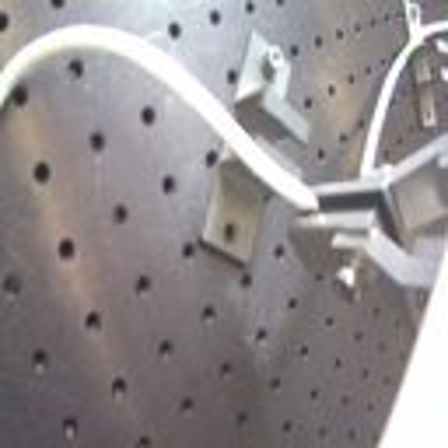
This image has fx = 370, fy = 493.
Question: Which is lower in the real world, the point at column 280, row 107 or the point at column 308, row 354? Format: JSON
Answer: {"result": "point at column 308, row 354"}

